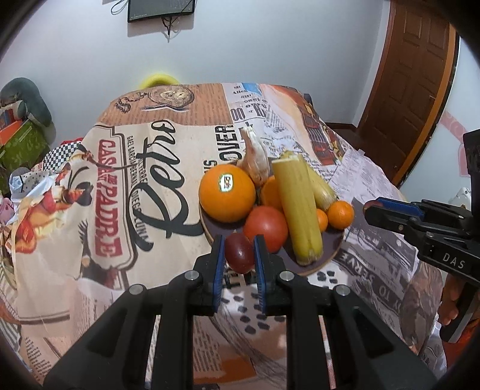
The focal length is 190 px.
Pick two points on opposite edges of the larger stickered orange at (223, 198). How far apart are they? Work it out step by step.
Real span ~ 6.2 cm
Edges: (214, 218), (239, 168)
Apparent span = sqrt((239 - 214)**2 + (218 - 168)**2) = 56 px
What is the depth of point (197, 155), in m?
0.31
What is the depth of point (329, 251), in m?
0.19
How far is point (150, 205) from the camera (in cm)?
22.3
